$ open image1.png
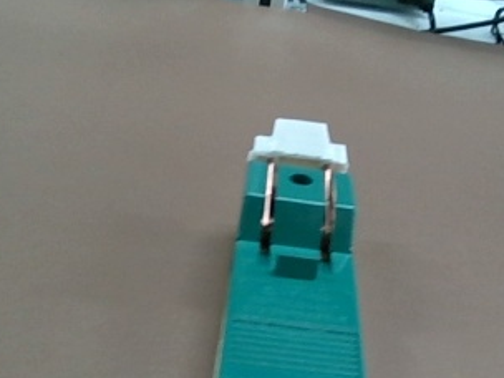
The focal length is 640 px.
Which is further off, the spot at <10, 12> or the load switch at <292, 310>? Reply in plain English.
Between the spot at <10, 12> and the load switch at <292, 310>, the one lying at greater depth is the spot at <10, 12>.
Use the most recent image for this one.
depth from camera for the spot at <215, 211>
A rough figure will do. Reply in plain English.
The estimated depth of the spot at <215, 211> from the camera is 0.30 m.
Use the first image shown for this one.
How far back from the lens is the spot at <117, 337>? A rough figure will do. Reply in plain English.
The depth of the spot at <117, 337> is 0.22 m.
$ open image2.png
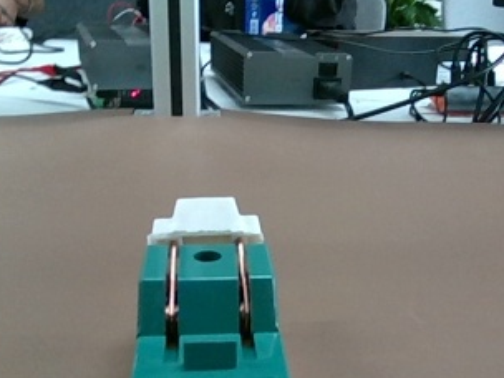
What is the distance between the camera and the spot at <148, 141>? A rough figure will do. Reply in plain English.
The distance from the camera to the spot at <148, 141> is 0.51 m.
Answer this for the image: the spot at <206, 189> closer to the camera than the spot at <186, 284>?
No
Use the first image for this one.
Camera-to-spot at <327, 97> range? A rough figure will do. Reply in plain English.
The photo places the spot at <327, 97> at a depth of 0.44 m.
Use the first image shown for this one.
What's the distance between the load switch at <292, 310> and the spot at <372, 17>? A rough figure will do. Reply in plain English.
A string stretched from the load switch at <292, 310> to the spot at <372, 17> would measure 0.53 m.
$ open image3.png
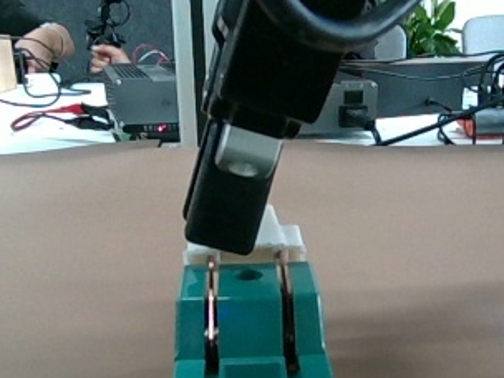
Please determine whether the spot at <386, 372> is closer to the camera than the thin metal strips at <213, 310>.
No
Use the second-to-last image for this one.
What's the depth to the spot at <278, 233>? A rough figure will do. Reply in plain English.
The spot at <278, 233> has a depth from the camera of 0.34 m.
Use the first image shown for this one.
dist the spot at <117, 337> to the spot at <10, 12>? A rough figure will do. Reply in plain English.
A straight line from the spot at <117, 337> to the spot at <10, 12> would be 0.36 m long.
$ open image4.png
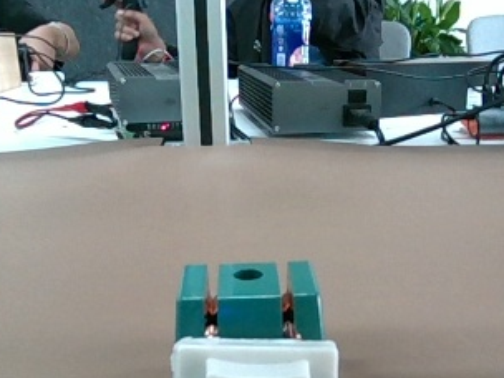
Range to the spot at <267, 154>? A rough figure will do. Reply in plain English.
Looking through the camera, the spot at <267, 154> is about 0.56 m away.
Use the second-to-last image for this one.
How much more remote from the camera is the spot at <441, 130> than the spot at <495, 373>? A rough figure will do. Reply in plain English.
The spot at <441, 130> sits deeper in the scene than the spot at <495, 373>, by 0.46 m.
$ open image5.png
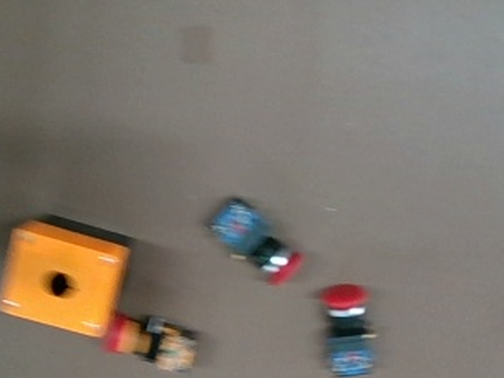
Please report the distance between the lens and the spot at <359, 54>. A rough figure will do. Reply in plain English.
Relative to the camera, the spot at <359, 54> sits at a depth of 0.53 m.
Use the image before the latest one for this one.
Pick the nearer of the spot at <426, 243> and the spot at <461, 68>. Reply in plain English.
When the spot at <426, 243> and the spot at <461, 68> are compared by distance to the camera, the closer is the spot at <426, 243>.
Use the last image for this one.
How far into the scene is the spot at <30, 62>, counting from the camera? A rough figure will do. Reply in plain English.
In camera coordinates, the spot at <30, 62> has a depth of 0.54 m.
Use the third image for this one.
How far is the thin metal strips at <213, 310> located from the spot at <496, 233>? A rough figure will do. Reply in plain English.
The distance of the thin metal strips at <213, 310> from the spot at <496, 233> is about 0.24 m.
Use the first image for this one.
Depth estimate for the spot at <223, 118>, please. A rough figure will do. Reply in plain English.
From the lens, the spot at <223, 118> is about 0.39 m away.
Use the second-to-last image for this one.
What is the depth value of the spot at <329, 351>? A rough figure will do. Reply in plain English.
The spot at <329, 351> lies at roughly 0.14 m from the camera.
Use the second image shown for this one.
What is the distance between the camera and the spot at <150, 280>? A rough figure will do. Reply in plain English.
Looking through the camera, the spot at <150, 280> is about 0.19 m away.
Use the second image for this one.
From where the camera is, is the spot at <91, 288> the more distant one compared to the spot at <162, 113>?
No
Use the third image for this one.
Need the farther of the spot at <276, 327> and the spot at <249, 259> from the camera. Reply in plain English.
Given the spot at <276, 327> and the spot at <249, 259>, the farther one from the lens is the spot at <249, 259>.
